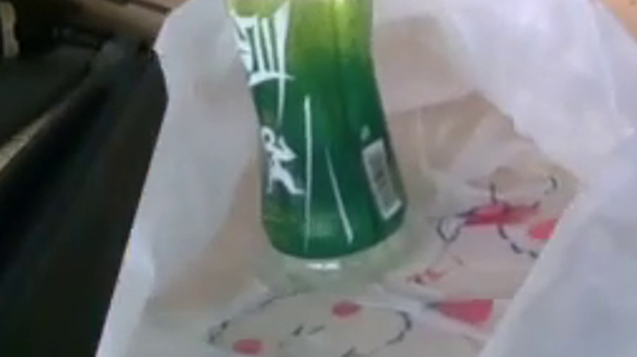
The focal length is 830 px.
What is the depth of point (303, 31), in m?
0.363
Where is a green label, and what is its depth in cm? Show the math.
Location: (328, 169)
Edges: (260, 130), (382, 111)
Apparent size = √((382 − 260)² + (130 − 111)²) = 123 px
Real size ≈ 5.8 cm
Distance from the camera = focal length × real size / apparent size = 830 × 5.8 / 123 = 39.1 cm
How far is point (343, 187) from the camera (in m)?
0.391
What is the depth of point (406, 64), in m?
0.475
